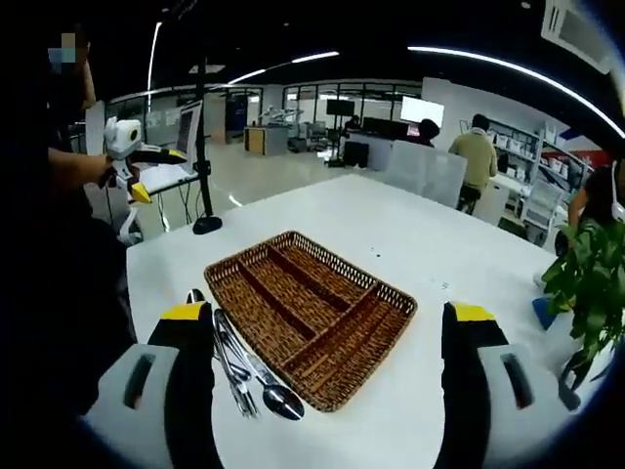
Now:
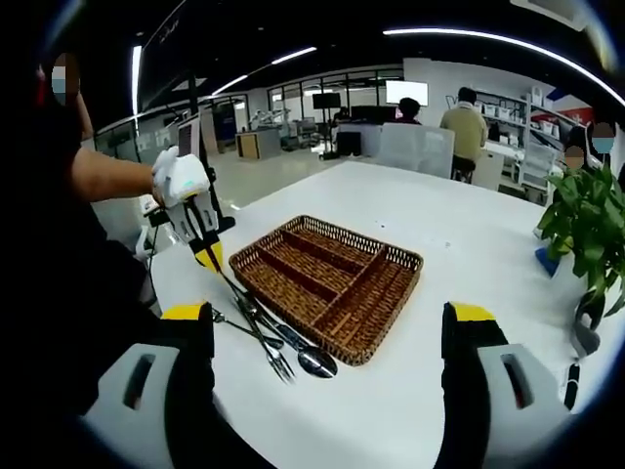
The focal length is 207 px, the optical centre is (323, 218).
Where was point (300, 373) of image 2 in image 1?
[263, 411]
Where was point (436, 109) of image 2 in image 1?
[448, 133]
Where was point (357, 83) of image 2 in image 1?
[374, 95]
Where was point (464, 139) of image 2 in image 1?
[473, 167]
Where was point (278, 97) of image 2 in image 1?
[293, 96]
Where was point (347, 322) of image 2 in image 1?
[322, 364]
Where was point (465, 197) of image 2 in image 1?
[468, 232]
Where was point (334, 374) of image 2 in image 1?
[301, 416]
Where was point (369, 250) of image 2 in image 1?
[360, 283]
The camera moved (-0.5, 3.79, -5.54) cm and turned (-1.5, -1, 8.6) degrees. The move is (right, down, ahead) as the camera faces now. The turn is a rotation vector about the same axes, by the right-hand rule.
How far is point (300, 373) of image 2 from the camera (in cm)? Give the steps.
Same point in image 1: (263, 411)
Lens distortion: too large to triangulate
Estimated depth: about 24.5 cm
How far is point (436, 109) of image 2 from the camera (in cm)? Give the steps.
Same point in image 1: (448, 133)
Lens distortion: too large to triangulate
Estimated depth: about 371.9 cm
